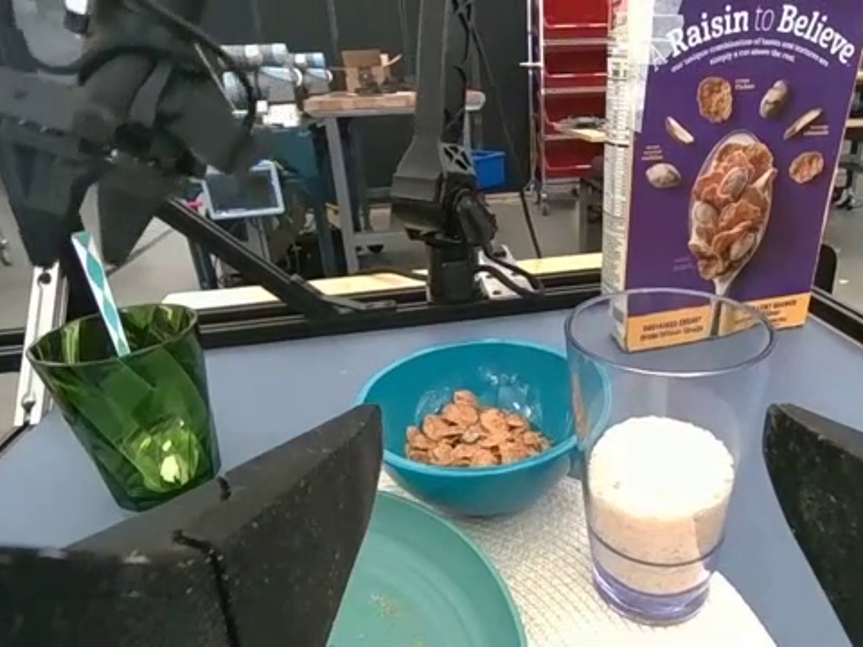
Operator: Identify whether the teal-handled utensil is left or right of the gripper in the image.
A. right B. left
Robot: B.
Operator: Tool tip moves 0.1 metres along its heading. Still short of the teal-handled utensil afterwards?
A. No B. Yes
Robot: B.
